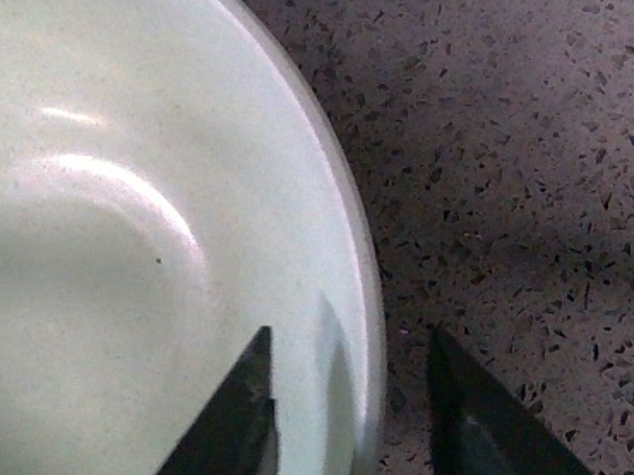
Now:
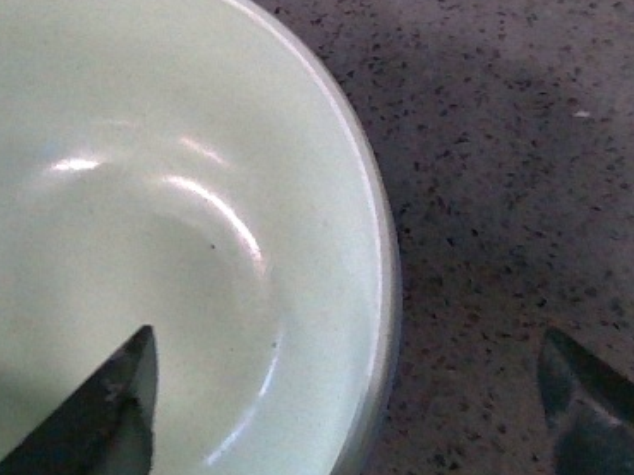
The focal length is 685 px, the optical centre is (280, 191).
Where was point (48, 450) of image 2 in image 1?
on the gripper
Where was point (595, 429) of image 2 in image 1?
on the gripper
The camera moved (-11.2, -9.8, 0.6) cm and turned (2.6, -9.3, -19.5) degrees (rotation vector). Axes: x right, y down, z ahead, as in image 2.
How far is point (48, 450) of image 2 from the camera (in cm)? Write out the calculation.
Match in image 1: it moves with the camera, so can't triangulate
Estimated depth ≈ 7.3 cm
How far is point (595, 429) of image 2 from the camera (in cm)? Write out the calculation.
Match in image 1: it moves with the camera, so can't triangulate
Estimated depth ≈ 8.5 cm
